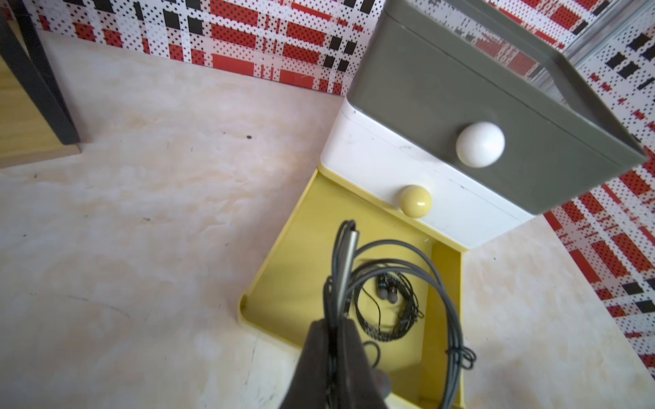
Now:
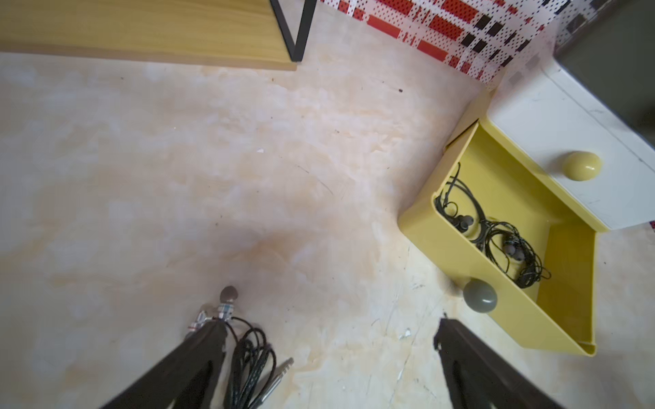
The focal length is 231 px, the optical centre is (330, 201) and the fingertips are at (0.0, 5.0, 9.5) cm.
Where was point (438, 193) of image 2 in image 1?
[248, 289]
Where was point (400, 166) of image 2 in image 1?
[245, 235]
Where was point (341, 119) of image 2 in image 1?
[154, 200]
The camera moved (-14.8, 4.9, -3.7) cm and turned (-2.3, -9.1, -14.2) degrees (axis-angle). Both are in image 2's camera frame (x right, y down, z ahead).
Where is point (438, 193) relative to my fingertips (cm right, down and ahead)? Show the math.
Same point in image 1: (248, 289)
Lens distortion: small
Corrected for the turn = (248, 289) rotated by (2.3, 9.1, 14.2) degrees = (271, 258)
Parallax in x = 271 - 438 = -167 px
Pixels from centre = 271 - 330 = -59 px
Depth = (focal length * move right - pixels from centre * move ahead) / parallax = (231 * (-14.8) - (-59) * (-3.7)) / (-167) = (-3418.8 - 218.3) / (-167) = -3637.1 / (-167) = 21.8 cm
Right of the camera = (x - centre x) * depth / focal length = (438 - 330) * 21.8 / 231 = 10.2 cm
Down from the camera = (y - centre y) * depth / focal length = (193 - 201) * 21.8 / 231 = -0.8 cm
From the fingertips = (right, down, depth) - fingertips = (10.2, -0.8, 21.8) - (0.0, 5.0, 9.5) = (10.2, -5.8, 12.3) cm
Between the fingers? no
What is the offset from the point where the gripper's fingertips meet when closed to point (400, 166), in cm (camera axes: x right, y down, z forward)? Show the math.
Same point in image 1: (245, 235)
Lens distortion: small
Corrected for the turn = (245, 235) rotated by (2.3, 9.1, 14.2) degrees = (280, 208)
Parallax in x = 280 - 400 = -120 px
Pixels from centre = 280 - 330 = -50 px
Depth = (focal length * move right - pixels from centre * move ahead) / parallax = (231 * (-14.8) - (-50) * (-3.7)) / (-120) = (-3418.8 - 185) / (-120) = -3603.8 / (-120) = 30.0 cm
Right of the camera = (x - centre x) * depth / focal length = (400 - 330) * 30.0 / 231 = 9.1 cm
Down from the camera = (y - centre y) * depth / focal length = (166 - 201) * 30.0 / 231 = -4.5 cm
From the fingertips = (right, down, depth) - fingertips = (9.1, -4.5, 30.0) - (0.0, 5.0, 9.5) = (9.1, -9.5, 20.5) cm
Between the fingers? no
